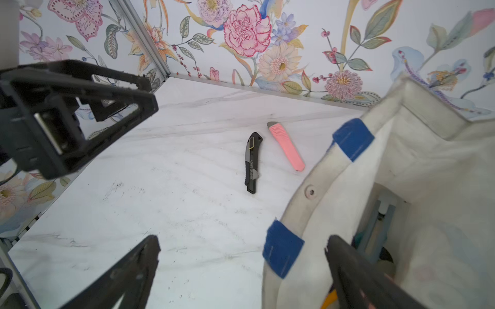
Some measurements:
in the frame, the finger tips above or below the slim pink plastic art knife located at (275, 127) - Below
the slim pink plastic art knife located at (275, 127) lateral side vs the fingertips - Right
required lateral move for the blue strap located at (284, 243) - Right
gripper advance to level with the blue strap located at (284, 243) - 5 cm
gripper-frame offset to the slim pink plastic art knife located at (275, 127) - 9 cm right / 8 cm down / 39 cm forward
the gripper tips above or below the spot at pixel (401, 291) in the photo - Above
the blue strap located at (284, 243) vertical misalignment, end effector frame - 6 cm down
